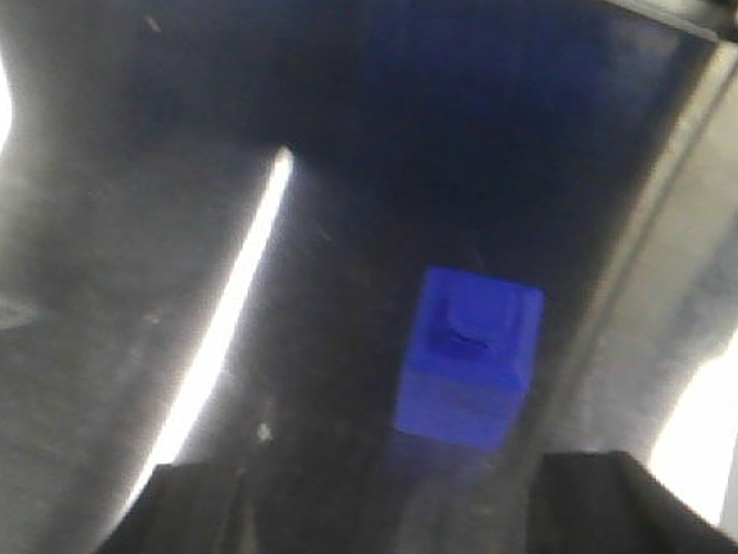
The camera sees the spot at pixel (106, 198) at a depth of 16.5 inches.
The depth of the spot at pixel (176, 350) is 14.9 inches.
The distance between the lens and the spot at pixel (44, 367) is 14.5 inches.
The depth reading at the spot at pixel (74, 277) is 15.5 inches.
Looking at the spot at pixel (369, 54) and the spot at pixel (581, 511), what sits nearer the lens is the spot at pixel (581, 511).
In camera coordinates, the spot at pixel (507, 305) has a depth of 12.2 inches.
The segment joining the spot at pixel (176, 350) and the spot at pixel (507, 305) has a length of 6.2 inches.
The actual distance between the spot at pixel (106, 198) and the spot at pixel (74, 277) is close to 1.9 inches.
